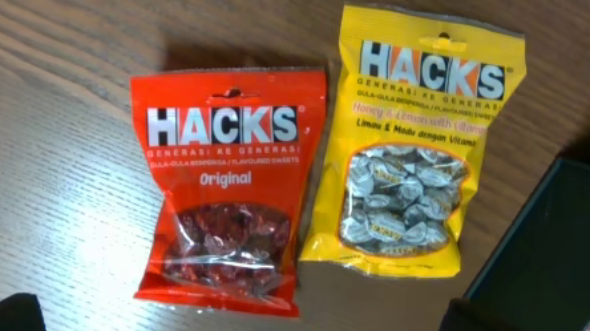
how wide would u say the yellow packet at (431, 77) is 3.8 in
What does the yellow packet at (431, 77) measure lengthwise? 6.5 in
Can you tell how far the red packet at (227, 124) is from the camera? 10.0 in
